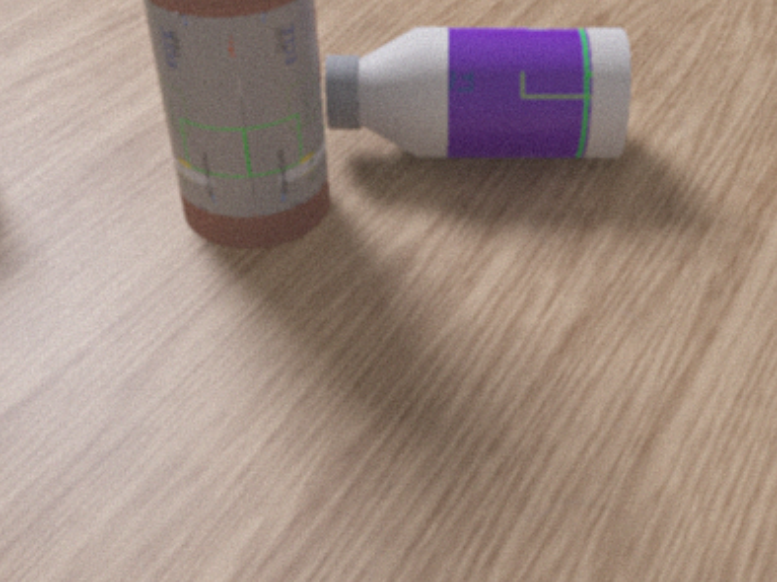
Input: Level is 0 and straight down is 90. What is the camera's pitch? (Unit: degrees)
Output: 41
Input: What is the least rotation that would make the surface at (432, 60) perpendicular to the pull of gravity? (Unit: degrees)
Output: 30
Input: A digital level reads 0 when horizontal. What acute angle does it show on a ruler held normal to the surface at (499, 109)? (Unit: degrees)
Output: 17
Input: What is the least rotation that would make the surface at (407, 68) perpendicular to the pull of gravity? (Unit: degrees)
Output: 44
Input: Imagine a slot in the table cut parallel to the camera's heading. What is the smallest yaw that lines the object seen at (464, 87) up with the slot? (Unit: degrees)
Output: 87
